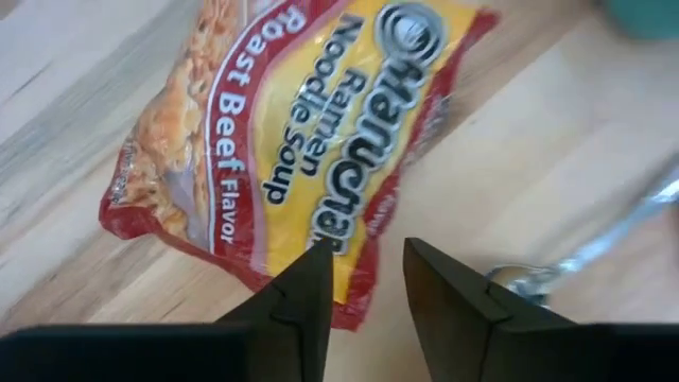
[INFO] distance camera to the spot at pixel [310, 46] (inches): 4.4
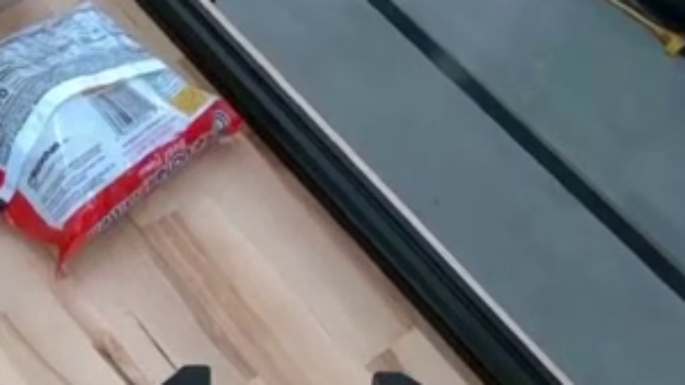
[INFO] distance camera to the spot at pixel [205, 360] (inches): 12.7
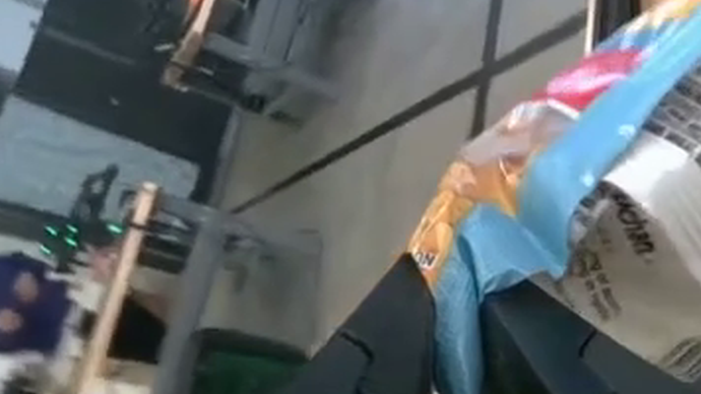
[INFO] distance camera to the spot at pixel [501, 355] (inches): 3.0
